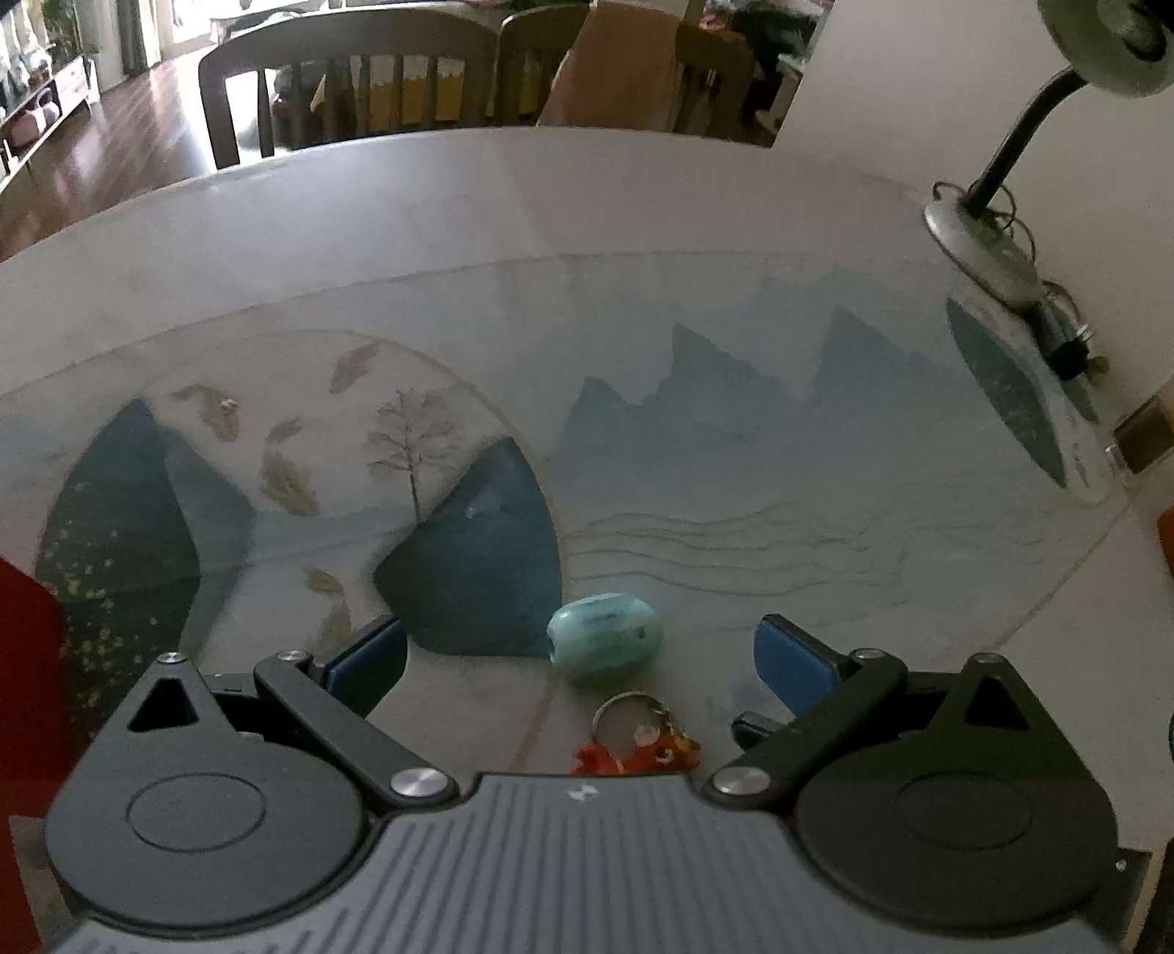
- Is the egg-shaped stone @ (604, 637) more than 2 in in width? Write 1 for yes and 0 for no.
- 0
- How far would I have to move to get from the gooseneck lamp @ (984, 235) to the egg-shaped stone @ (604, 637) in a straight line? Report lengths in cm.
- ~60.1 cm
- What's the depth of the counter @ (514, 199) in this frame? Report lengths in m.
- Close to 0.319 m.
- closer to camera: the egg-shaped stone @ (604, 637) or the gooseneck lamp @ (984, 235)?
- the egg-shaped stone
